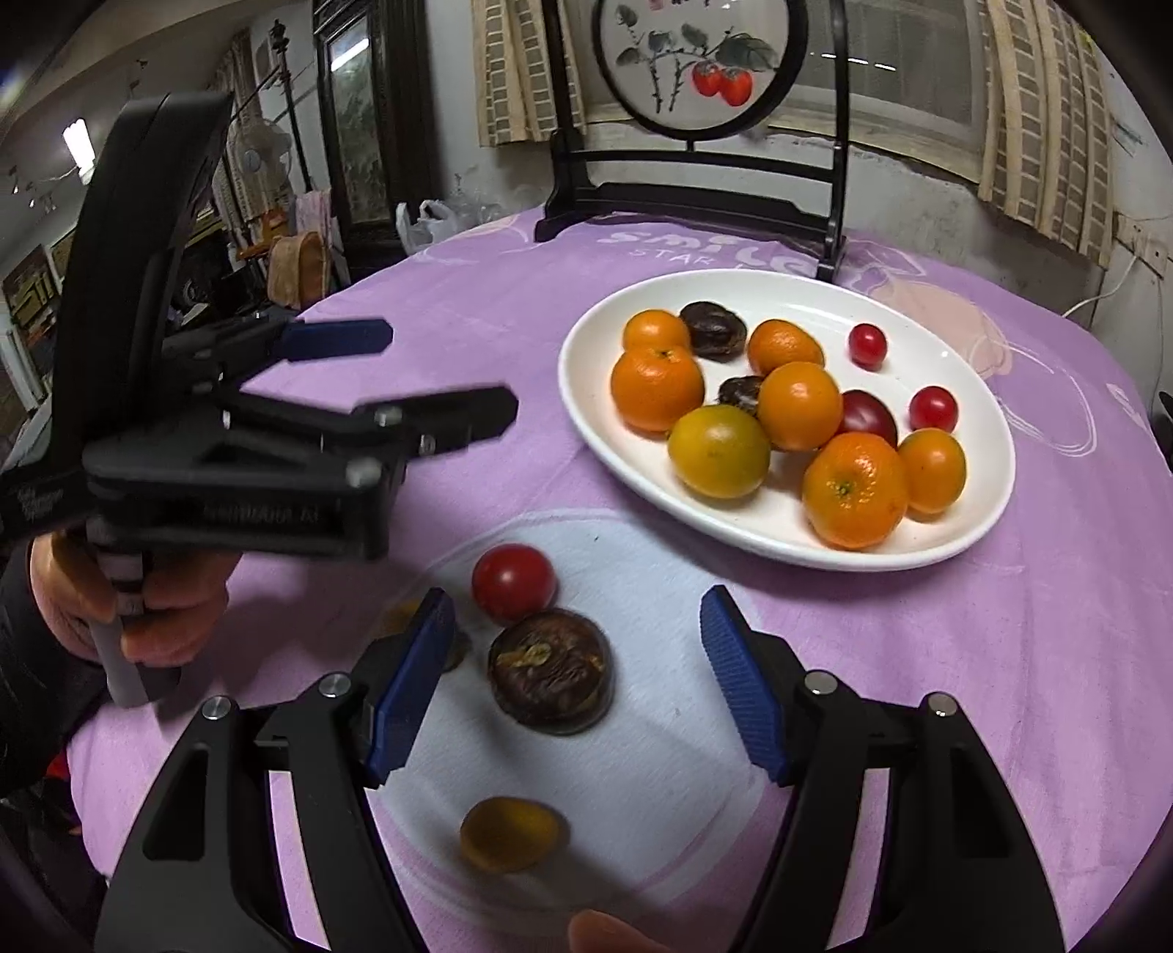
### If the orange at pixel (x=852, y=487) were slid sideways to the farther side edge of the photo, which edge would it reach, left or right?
Left.

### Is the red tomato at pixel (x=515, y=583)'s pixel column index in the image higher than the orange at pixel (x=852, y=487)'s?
No.

